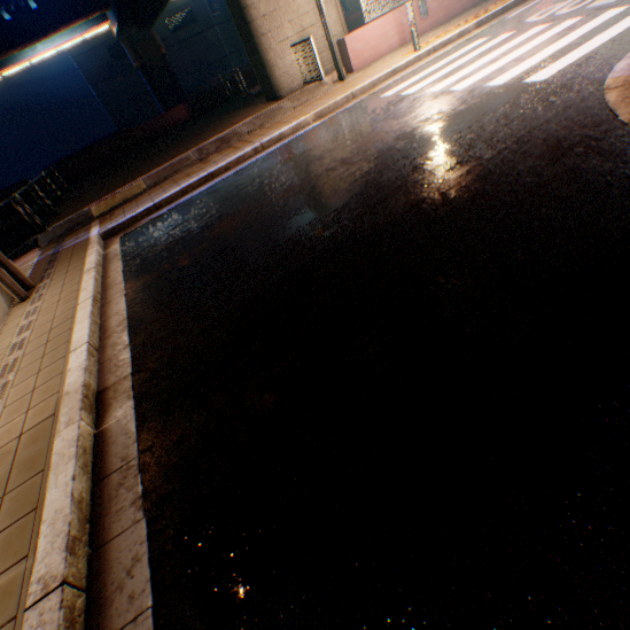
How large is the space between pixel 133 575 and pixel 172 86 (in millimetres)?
42983

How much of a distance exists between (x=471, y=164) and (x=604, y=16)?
5.61 metres

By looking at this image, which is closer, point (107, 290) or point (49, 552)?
point (49, 552)

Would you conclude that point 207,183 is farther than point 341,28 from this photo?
No

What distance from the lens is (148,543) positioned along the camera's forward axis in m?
2.25

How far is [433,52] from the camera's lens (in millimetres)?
9986

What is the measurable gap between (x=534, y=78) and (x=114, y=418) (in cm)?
743

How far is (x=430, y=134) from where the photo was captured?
5.63m

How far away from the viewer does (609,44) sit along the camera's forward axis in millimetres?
5668

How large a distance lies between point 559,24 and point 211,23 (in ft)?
163

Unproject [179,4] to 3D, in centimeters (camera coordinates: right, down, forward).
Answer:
(-1594, -3657, 4100)

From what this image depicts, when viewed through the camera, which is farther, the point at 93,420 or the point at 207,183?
the point at 207,183

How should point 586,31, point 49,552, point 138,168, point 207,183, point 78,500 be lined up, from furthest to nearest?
point 138,168 → point 207,183 → point 586,31 → point 78,500 → point 49,552

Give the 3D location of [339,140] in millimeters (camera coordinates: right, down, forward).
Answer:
(466, -3531, 7286)

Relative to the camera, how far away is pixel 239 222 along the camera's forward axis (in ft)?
19.4

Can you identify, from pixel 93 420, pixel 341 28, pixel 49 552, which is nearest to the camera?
pixel 49 552

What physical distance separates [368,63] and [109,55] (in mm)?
44166

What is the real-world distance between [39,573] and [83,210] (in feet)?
34.4

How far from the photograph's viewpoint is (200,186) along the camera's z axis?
28.5 ft

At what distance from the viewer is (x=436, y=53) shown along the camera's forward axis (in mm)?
10008

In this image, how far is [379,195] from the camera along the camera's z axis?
4.71 meters

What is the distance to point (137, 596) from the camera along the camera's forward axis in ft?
6.68

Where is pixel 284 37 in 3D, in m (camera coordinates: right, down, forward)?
(-1.01, -8.83, 11.28)
